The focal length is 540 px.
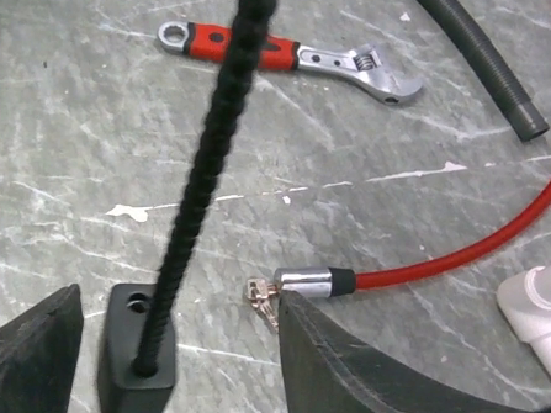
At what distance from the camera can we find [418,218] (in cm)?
48.9

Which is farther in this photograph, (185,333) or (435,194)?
(435,194)

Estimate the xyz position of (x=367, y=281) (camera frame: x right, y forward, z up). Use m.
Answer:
(0.072, 0.438, -0.060)

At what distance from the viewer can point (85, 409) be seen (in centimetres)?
35.8

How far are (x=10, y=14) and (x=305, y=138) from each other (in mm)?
304

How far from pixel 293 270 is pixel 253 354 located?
72 mm

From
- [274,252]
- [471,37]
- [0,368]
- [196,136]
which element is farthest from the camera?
[471,37]

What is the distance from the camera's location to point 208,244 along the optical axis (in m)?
0.434

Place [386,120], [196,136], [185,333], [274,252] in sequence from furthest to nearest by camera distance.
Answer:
[386,120] → [196,136] → [274,252] → [185,333]

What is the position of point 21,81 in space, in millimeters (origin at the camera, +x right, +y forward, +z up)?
(-228, 460, 113)

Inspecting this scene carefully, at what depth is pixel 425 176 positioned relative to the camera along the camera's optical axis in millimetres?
510

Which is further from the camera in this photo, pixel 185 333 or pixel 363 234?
pixel 363 234

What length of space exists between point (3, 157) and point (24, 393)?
0.388 meters

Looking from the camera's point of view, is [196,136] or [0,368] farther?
[196,136]

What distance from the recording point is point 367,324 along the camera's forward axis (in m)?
0.436

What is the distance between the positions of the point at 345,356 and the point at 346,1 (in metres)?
0.548

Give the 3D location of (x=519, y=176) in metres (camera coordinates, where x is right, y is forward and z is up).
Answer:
(0.223, 0.533, 0.026)

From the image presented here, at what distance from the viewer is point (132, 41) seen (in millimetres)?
504

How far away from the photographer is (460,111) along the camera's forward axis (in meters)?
0.552

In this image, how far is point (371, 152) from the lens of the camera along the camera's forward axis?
1.669 ft

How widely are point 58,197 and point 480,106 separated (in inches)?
16.13

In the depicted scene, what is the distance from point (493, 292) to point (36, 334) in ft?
1.446

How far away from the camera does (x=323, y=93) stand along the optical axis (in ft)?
1.727
